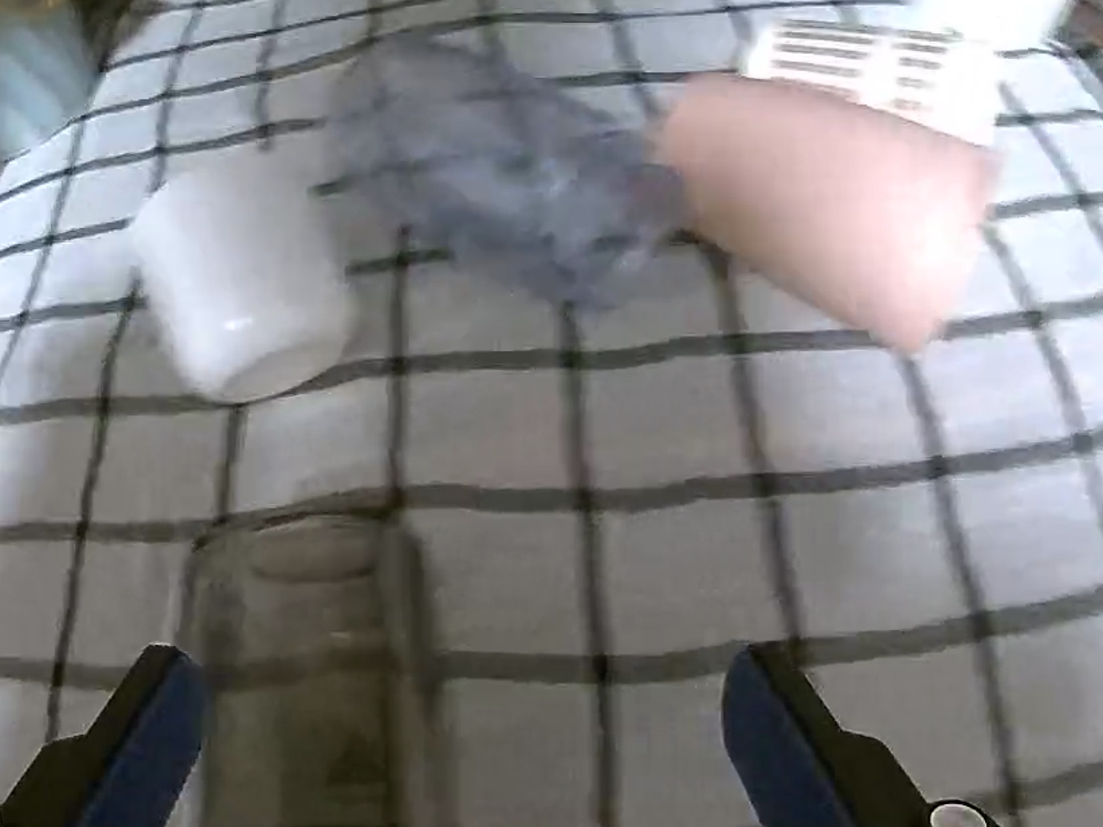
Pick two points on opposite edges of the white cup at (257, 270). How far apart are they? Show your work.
True size ≈ 6.2 cm
Edges: (154, 312), (331, 241)
Size in pixels = sqrt((331 - 154)^2 + (312 - 241)^2) = 191 px
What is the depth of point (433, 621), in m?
0.236
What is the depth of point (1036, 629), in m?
0.195
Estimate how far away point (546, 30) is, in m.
0.373
